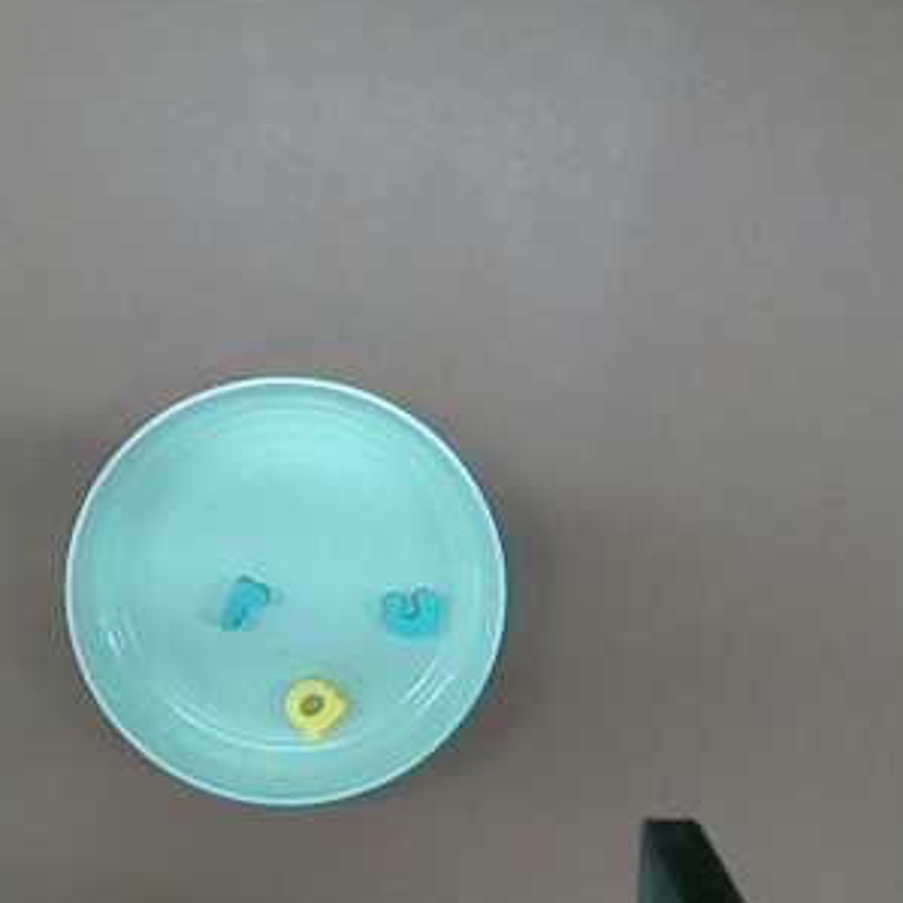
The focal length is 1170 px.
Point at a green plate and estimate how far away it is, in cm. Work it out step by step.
Location: (306, 487)
Edges: (67, 591), (505, 591)
Size in pixels = 505 - 67 = 438 px
Actual size ≈ 19.7 cm
Depth = focal length * actual size / size in pixels = 1170 * 19.7 / 438 = 52.6 cm
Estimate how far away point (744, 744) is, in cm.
56.3
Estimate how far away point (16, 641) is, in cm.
55.2
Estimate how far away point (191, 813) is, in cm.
56.2
